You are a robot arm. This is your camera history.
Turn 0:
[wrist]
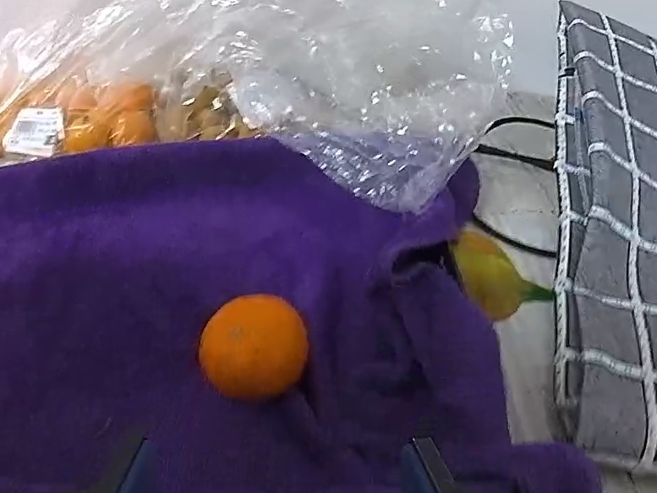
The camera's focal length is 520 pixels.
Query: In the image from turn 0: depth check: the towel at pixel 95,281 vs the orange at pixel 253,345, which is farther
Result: Probably the towel.
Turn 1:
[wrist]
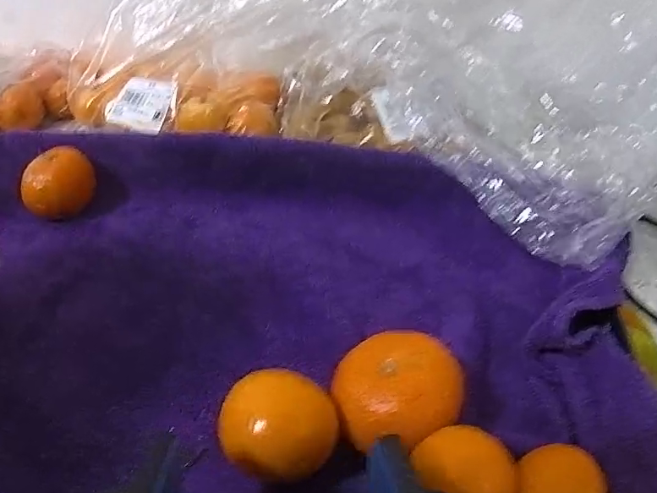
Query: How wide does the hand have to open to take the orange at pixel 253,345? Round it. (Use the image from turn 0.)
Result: I'd say 4 cm.
